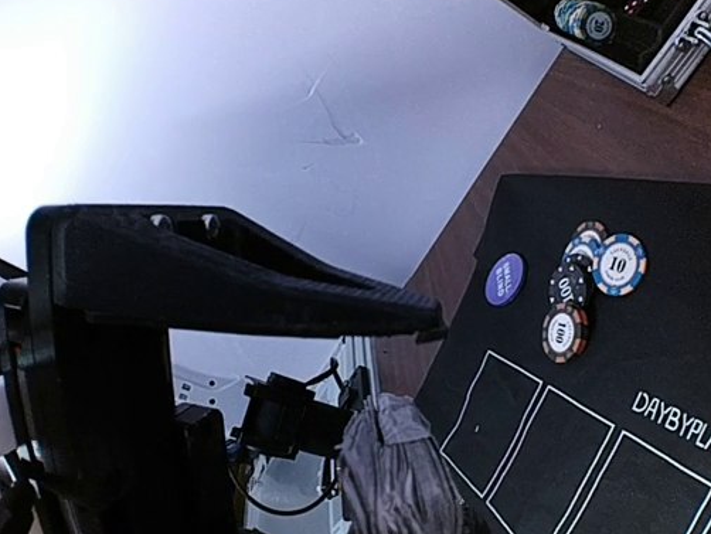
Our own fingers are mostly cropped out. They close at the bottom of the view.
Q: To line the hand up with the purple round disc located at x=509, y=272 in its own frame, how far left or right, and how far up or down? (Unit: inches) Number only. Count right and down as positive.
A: (3.1, 2.8)
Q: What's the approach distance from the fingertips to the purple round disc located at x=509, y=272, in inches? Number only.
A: 11.8
